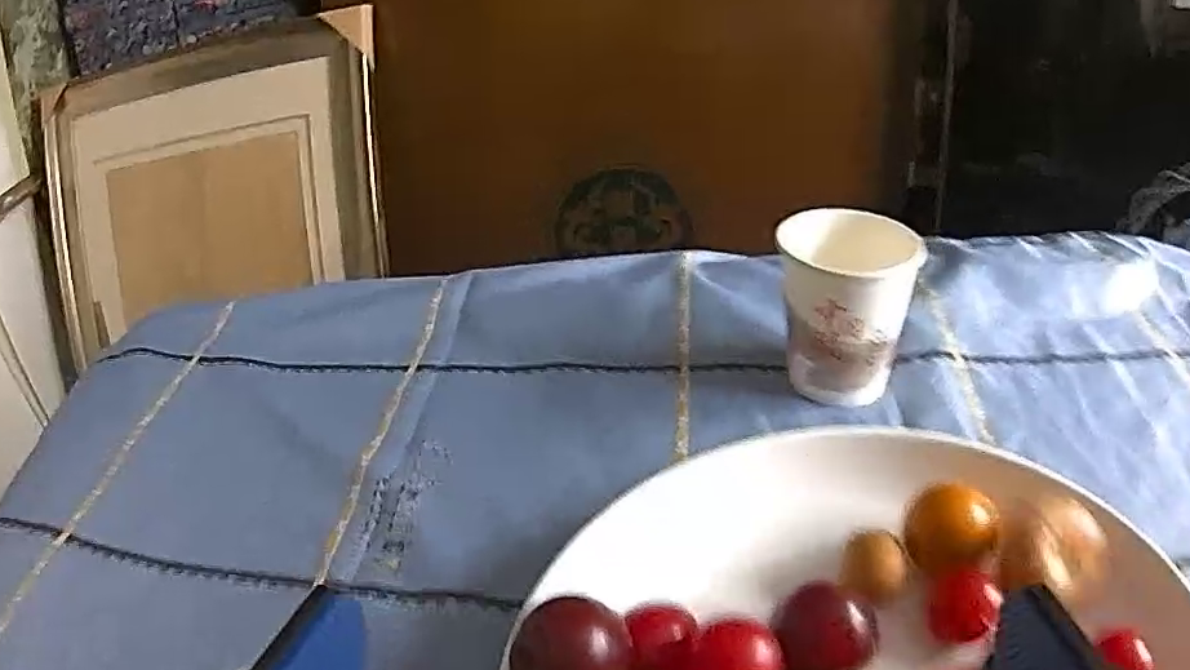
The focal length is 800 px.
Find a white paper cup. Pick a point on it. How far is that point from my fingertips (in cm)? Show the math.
Where the fingertips would meet: at (677, 584), depth ≈ 13.1 cm
White paper cup: at (822, 315), depth ≈ 38.0 cm
Ahead = object depth - fingertip depth = 38.0 - 13.1 = 24.9 cm
Right of the fingertips ≈ 7.0 cm
Down from the fingertips ≈ -6.5 cm
Distance = sqrt(ahead^2 + right^2 + down^2) = sqrt(24.9^2 + 7.0^2 + (-6.5)^2) = 26.7 cm
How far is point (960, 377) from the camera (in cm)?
42.4
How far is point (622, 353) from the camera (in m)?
0.454
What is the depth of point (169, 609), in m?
0.295
